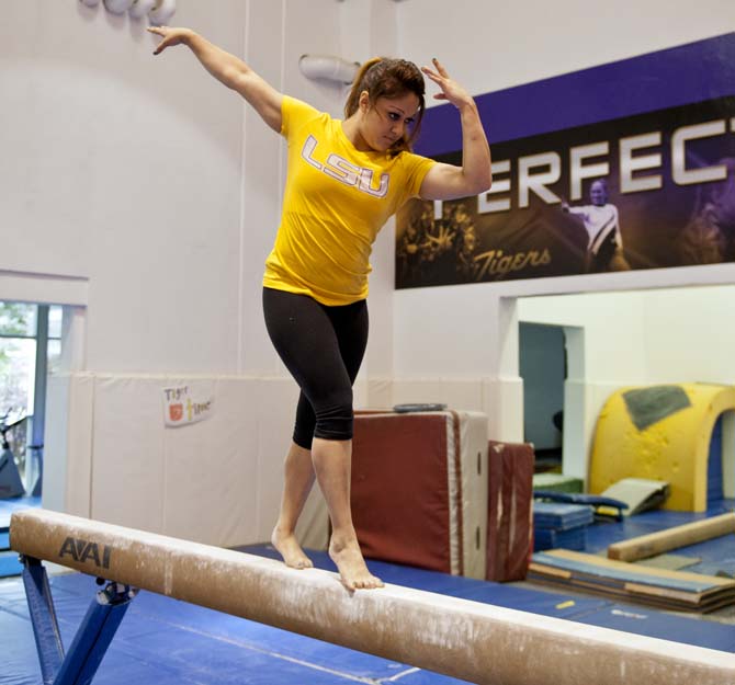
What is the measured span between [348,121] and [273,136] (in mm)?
4732

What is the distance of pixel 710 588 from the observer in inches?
202

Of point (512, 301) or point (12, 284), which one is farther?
point (512, 301)

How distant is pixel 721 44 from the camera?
5387mm

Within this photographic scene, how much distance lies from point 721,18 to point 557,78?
4.04 ft

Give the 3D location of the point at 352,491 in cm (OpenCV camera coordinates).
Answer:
(-11, 114, 613)

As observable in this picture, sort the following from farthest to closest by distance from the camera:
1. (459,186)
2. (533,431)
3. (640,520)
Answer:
1. (533,431)
2. (640,520)
3. (459,186)

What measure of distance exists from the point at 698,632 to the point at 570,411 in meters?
5.46

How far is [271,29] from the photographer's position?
22.1 feet

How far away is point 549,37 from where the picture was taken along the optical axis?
6.35 meters

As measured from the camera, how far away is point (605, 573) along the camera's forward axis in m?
5.54

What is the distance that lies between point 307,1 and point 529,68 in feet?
6.80

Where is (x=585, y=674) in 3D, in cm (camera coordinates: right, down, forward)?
(43, 65, 158)

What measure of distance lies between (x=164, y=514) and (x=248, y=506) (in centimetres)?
79

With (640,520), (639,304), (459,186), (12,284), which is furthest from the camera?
(639,304)

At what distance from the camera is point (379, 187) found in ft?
7.23

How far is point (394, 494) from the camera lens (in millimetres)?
5871

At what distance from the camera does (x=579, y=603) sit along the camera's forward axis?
4.79 metres

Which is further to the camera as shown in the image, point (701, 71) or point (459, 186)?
point (701, 71)

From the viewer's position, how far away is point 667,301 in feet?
35.0

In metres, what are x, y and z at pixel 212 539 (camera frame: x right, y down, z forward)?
(-1.20, 1.53, 6.20)

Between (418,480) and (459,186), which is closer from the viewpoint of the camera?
(459,186)

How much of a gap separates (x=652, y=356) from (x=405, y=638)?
9675 millimetres
